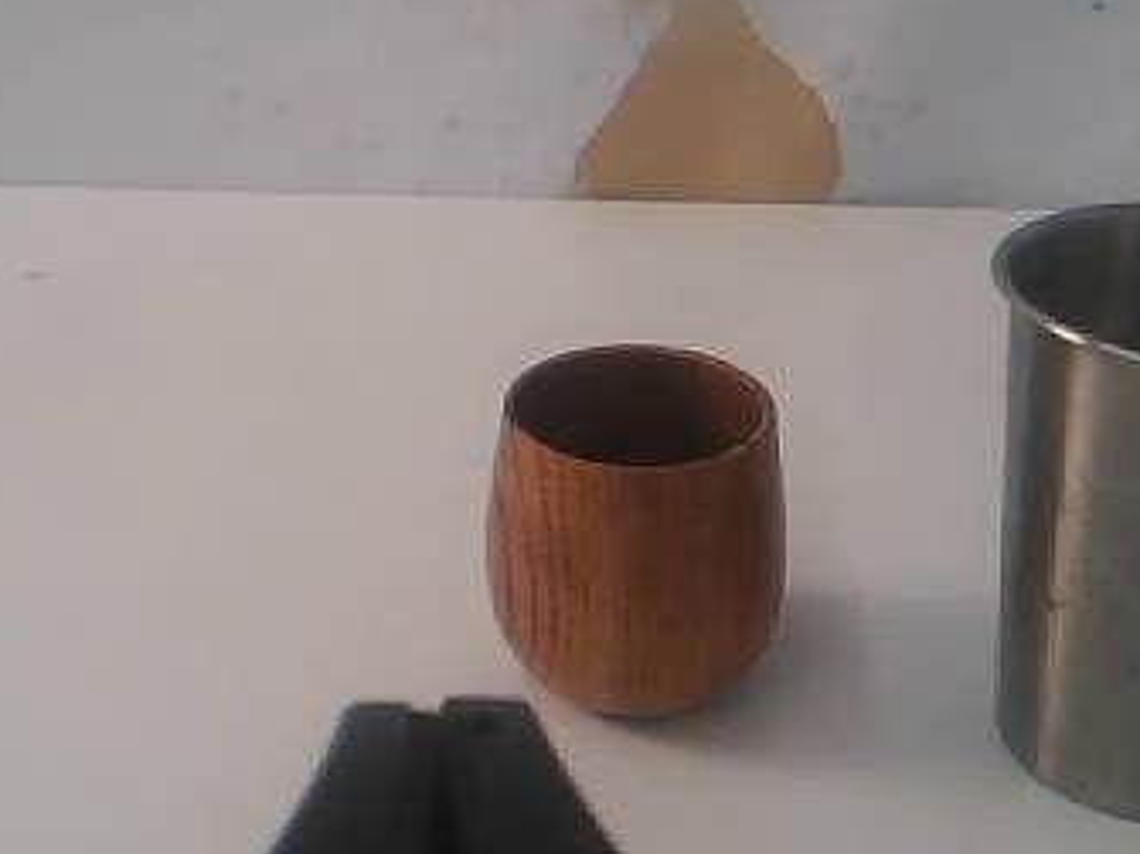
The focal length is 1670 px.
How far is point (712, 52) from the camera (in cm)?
67.0
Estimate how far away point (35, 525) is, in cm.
50.5
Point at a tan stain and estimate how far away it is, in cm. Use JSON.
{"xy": [709, 124], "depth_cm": 68.6}
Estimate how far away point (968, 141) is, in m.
0.67
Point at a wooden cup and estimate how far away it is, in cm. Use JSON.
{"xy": [634, 515], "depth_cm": 39.4}
